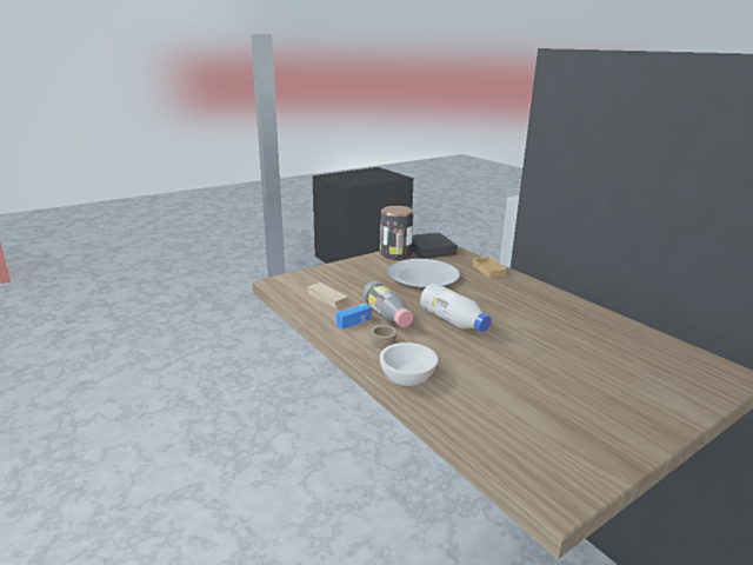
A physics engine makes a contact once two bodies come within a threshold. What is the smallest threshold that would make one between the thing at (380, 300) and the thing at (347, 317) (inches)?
0.4 inches
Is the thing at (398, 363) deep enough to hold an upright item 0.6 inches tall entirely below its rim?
Yes
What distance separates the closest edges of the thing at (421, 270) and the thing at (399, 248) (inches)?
1.1 inches
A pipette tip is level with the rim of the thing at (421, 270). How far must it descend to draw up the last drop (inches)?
0.4 inches
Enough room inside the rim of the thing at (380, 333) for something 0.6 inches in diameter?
Yes
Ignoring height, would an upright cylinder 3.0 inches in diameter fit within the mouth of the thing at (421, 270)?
Yes
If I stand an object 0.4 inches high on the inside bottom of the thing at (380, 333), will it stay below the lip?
Yes
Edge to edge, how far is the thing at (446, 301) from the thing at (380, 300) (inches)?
1.4 inches
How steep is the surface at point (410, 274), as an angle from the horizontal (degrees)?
1°
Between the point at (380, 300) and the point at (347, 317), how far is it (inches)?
2.7 inches
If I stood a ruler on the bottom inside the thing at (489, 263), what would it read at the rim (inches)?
0.5 inches
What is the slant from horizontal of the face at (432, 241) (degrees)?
1°
